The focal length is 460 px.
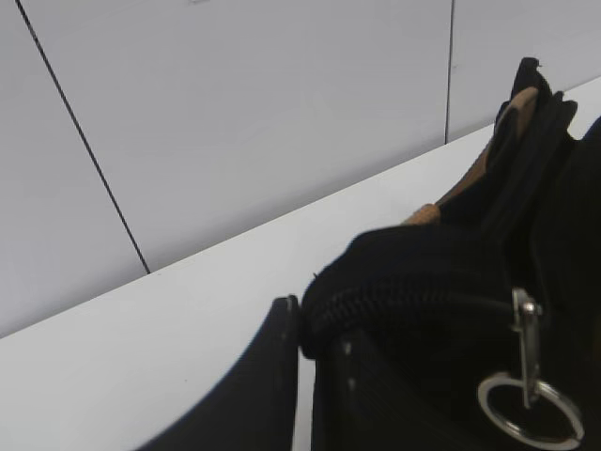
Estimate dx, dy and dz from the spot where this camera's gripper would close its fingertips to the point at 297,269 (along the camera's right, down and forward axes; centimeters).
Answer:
(-0.5, 2.4, 31.0)

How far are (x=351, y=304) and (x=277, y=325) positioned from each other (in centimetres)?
1.8

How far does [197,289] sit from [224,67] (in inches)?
7.95

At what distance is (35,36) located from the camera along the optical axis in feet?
1.092

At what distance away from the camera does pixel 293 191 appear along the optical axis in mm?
515

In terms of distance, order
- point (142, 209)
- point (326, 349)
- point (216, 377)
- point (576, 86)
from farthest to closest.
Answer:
point (576, 86) → point (142, 209) → point (216, 377) → point (326, 349)

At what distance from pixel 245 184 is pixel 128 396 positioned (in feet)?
0.736

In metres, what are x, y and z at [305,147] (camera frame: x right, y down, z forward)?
(0.005, -0.067, 0.491)

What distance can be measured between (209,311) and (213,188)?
4.98 inches

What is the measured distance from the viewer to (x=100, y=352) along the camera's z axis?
0.386 metres

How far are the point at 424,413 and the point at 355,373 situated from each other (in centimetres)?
1.5

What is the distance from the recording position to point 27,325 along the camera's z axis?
0.441 m

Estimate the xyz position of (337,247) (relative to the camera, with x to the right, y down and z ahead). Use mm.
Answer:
(36, 36, 446)

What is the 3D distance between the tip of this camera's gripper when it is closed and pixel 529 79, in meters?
0.235

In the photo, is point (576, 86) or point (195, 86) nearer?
point (195, 86)

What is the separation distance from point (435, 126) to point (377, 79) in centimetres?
11.6

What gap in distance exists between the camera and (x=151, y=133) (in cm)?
40.8

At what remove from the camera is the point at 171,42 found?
377 millimetres

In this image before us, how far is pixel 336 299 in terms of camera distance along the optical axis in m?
0.096

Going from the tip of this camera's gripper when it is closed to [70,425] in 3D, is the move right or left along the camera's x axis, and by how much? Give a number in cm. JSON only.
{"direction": "left", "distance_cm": 16.9}

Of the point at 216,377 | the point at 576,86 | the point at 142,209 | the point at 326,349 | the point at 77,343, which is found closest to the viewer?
the point at 326,349

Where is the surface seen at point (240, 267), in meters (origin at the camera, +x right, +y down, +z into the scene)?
(-0.057, 0.055, 0.442)

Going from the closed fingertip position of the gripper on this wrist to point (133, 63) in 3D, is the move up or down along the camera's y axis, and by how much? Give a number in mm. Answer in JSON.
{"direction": "up", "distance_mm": 149}

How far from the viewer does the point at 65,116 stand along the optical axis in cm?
36.9

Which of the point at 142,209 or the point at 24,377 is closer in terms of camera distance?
the point at 24,377

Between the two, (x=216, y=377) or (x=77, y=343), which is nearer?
(x=216, y=377)

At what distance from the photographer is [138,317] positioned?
411 mm
